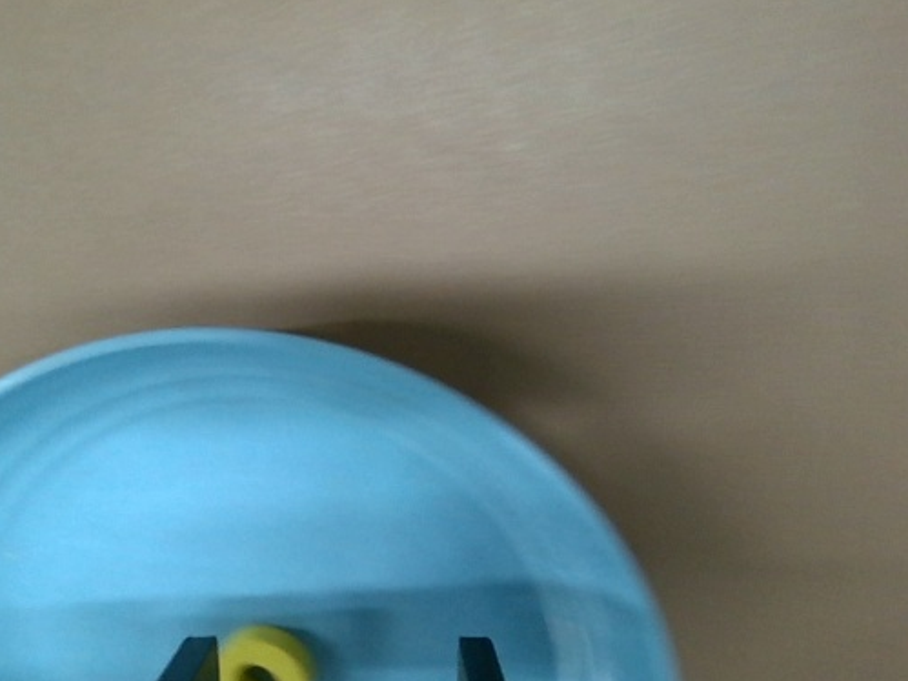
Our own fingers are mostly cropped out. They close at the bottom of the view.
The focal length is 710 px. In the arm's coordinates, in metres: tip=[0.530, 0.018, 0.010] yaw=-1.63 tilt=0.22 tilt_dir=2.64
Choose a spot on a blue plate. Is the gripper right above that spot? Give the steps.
Blue plate: at (142, 492)
Where the gripper would land: (343, 639)
Offset right in the picture ≈ -0.048 m
Offset up in the picture ≈ 0.038 m
Picture right, in the arm's axes = (cos(yaw), sin(yaw)) = (cos(-1.63), sin(-1.63)) = (-0.059, -0.998)
Picture up, in the arm's axes = (-sin(yaw), cos(yaw)) = (0.998, -0.059)
Move = offset right × picture right + offset up × picture up = -0.048 × (-0.059, -0.998) + 0.038 × (0.998, -0.059) = (0.041, 0.046) m
Goal = tip + move = (0.530, 0.018) + (0.041, 0.046) = (0.571, 0.064) m
Length of the move = √(0.041² + 0.046²) = 0.062 m
Lined up (within 0.02 m)? 0.062 ≥ 0.02, so no
